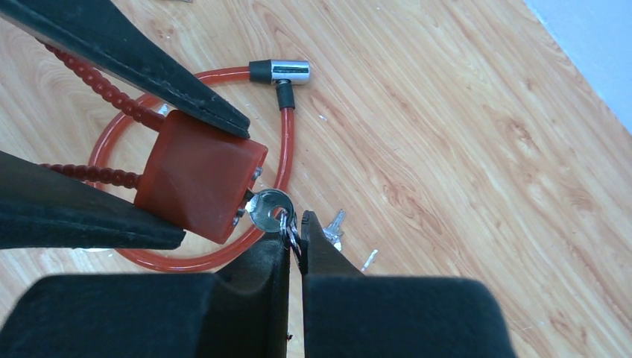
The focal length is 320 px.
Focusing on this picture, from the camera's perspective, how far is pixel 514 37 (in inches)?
16.91

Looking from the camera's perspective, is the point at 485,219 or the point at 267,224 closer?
the point at 267,224

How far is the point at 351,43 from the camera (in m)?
0.372

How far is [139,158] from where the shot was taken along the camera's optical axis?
0.298m

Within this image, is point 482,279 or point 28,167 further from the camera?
point 482,279

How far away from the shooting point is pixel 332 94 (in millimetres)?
354

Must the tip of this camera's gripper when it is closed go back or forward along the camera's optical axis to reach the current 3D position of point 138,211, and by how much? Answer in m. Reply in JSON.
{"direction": "back", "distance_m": 0.058}

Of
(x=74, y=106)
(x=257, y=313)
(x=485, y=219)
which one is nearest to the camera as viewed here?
(x=257, y=313)

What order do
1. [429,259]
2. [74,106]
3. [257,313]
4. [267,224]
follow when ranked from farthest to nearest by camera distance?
[429,259] > [74,106] > [267,224] > [257,313]

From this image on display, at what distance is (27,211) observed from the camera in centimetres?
6.2

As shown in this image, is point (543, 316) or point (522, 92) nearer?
point (543, 316)

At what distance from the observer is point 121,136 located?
0.977 ft

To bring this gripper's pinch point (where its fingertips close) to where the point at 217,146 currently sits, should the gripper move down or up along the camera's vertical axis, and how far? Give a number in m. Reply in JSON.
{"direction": "up", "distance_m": 0.028}

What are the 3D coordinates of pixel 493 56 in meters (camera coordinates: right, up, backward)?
(0.236, 0.158, -0.416)

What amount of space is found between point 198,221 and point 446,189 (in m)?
0.327

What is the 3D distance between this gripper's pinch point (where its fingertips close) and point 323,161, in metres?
0.192

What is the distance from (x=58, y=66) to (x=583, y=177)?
60.9 cm

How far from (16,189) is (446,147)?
14.95 inches

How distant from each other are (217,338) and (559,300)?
463 millimetres

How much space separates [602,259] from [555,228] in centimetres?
7.5

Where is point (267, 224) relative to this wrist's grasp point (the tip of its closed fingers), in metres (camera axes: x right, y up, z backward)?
(-0.010, 0.003, 0.038)

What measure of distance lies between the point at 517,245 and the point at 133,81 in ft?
1.389

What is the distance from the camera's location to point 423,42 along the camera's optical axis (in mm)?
395

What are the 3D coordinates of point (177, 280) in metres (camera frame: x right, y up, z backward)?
(-0.015, -0.011, -0.034)

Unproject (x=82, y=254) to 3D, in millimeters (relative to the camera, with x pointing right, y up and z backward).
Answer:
(-199, -67, -273)

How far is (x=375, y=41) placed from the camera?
379mm

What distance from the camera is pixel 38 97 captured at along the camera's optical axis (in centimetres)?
28.8
